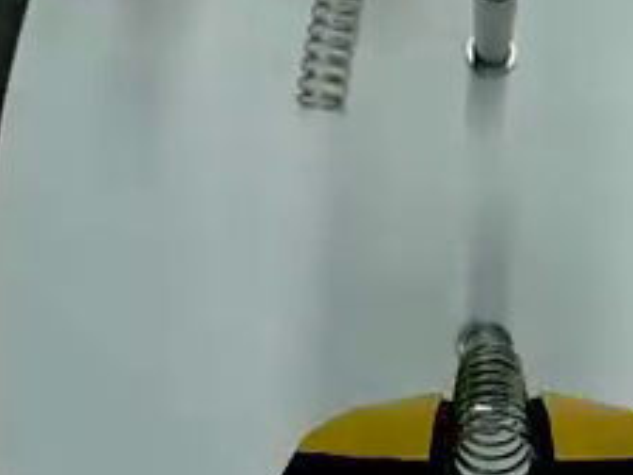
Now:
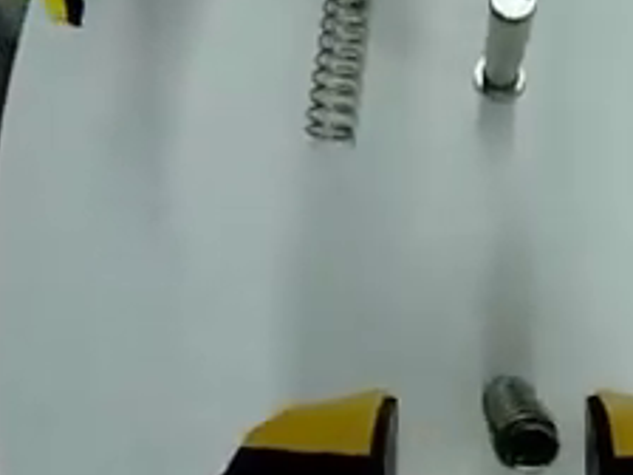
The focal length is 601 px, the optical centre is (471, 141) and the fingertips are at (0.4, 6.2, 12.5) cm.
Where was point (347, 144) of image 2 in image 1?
[337, 114]
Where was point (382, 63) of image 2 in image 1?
[375, 35]
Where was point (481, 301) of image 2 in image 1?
[465, 278]
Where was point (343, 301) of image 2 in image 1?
[331, 273]
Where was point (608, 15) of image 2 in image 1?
out of view
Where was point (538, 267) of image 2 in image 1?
[522, 247]
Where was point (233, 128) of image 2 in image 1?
[226, 96]
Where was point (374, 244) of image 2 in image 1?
[360, 216]
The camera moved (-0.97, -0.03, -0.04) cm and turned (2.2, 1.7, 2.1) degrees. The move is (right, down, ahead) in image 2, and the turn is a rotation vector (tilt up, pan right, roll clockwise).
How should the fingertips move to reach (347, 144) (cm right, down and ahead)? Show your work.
Match in image 1: (337, 114)
Lens distortion: small
With the camera's turn undone = (337, 114) rotated by (-2.2, -1.7, -2.1) degrees = (318, 142)
Parallax in x = 318 - 347 = -29 px
Pixels from centre = 318 - 471 = -153 px
Depth = (focal length · move right - pixels from centre · move ahead) / parallax = (601 · (-0.97) - (-153) · (-0.04)) / (-29) = (-582.97 - 6.12) / (-29) = -589.09 / (-29) = 20.3 cm
Right of the camera = (x - centre x) · depth / focal length = (347 - 471) · 20.3 / 601 = -4.2 cm
Down from the camera = (y - centre y) · depth / focal length = (144 - 141) · 20.3 / 601 = 0.1 cm
Offset = (right, down, depth) - fingertips = (-4.2, 0.1, 20.3) - (0.4, 6.2, 12.5) = (-4.6, -6.1, 7.8) cm
Is that point where the fingertips would close? no
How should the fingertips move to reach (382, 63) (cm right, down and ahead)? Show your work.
Match in image 1: (375, 35)
Lens distortion: small
With the camera's turn undone = (375, 35) rotated by (-2.2, -1.7, -2.1) degrees = (354, 62)
Parallax in x = 354 - 382 = -28 px
Pixels from centre = 354 - 471 = -117 px
Depth = (focal length · move right - pixels from centre · move ahead) / parallax = (601 · (-0.97) - (-117) · (-0.04)) / (-28) = (-582.97 - 4.68) / (-28) = -587.65 / (-28) = 21.0 cm
Right of the camera = (x - centre x) · depth / focal length = (382 - 471) · 21.0 / 601 = -3.1 cm
Down from the camera = (y - centre y) · depth / focal length = (63 - 141) · 21.0 / 601 = -2.7 cm
Offset = (right, down, depth) - fingertips = (-3.1, -2.7, 21.0) - (0.4, 6.2, 12.5) = (-3.5, -8.9, 8.5) cm
Is that point where the fingertips would close? no
